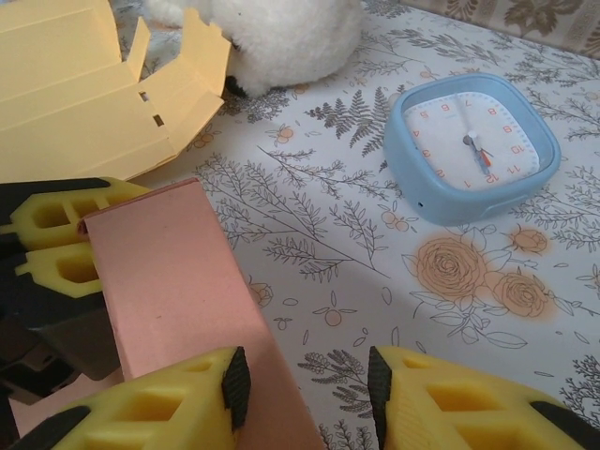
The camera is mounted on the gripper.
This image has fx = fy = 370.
Q1. Which object lies further away from the lens, the paper box seen at (x=179, y=282) or the spot at pixel (x=495, y=292)?
A1. I'd go with the spot at pixel (x=495, y=292).

Q2. From where this photo was taken, how far away is the spot at pixel (x=173, y=113)? Use inches.
A2. That's 10.8 in.

Q3. Find the depth of the spot at pixel (x=155, y=382). Use inches.
A3. Depth: 2.8 in.

